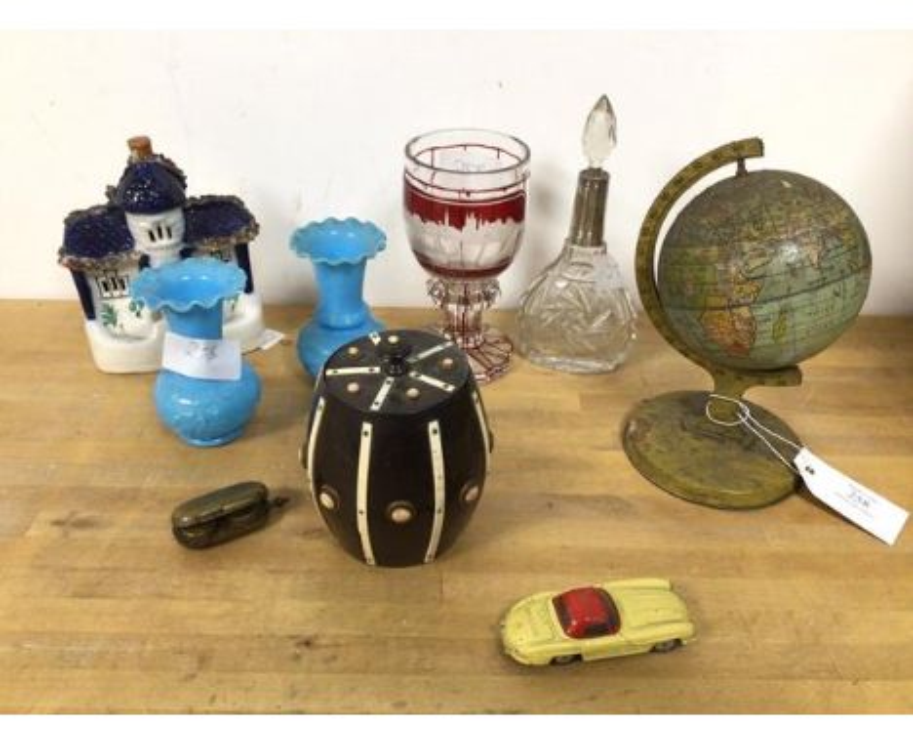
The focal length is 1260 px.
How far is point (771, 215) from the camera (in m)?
0.667
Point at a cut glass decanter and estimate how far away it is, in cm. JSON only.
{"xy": [582, 278], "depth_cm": 82.7}
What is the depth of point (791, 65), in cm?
80.7
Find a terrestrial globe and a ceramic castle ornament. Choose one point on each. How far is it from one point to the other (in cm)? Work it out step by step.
Terrestrial globe: pixel (742, 319), depth: about 68.2 cm
Ceramic castle ornament: pixel (153, 243), depth: about 76.7 cm
Offset across the image: about 34.3 cm
Depth offset = 76.7 - 68.2 = 8.5 cm
Distance = sqrt(offset across the image^2 + depth offset^2) = sqrt(34.3^2 + 8.5^2) = 35.3 cm
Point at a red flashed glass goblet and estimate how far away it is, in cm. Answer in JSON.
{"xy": [467, 229], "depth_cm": 78.0}
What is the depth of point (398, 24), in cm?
79.4
